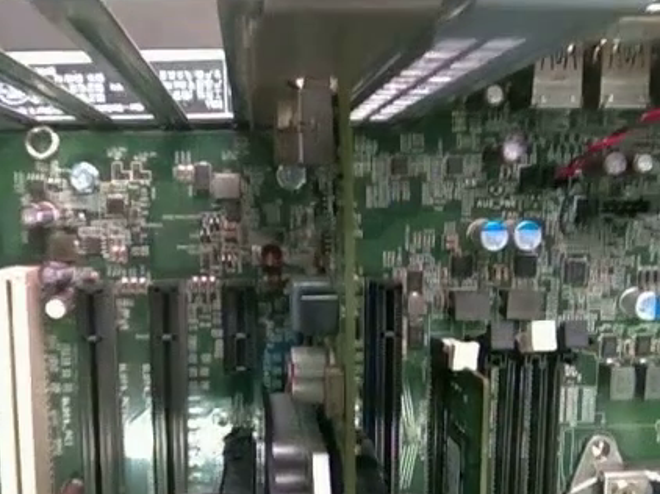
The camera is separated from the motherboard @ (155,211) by 0.170 m.
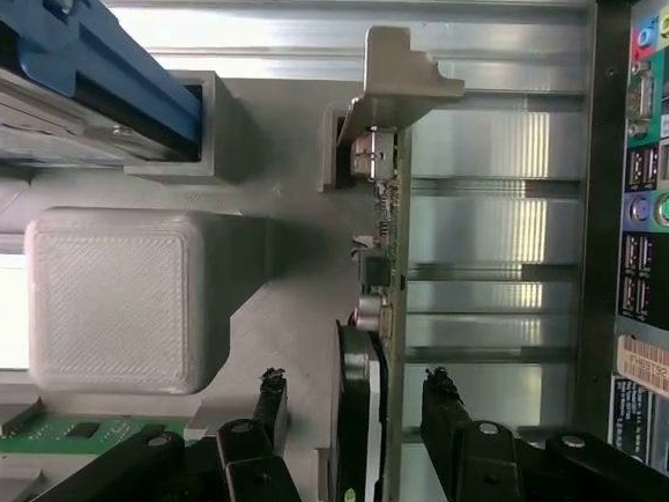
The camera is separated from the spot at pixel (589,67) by 0.195 m.
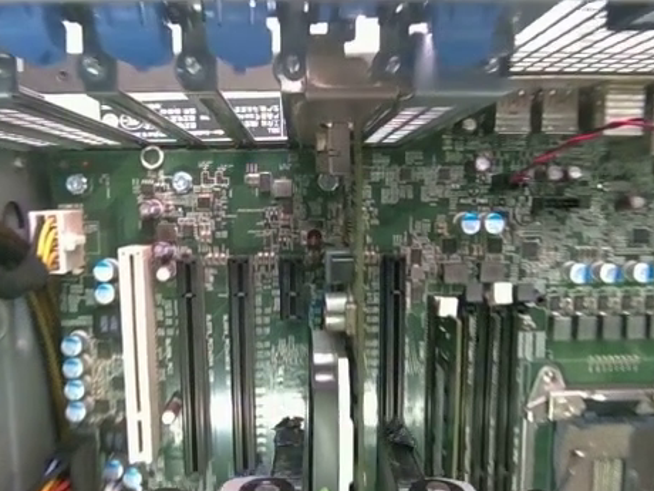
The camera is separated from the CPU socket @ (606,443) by 0.237 m.
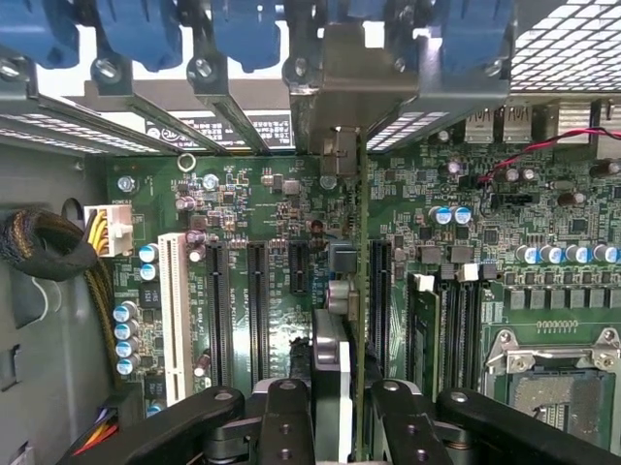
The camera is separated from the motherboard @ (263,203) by 0.190 m.
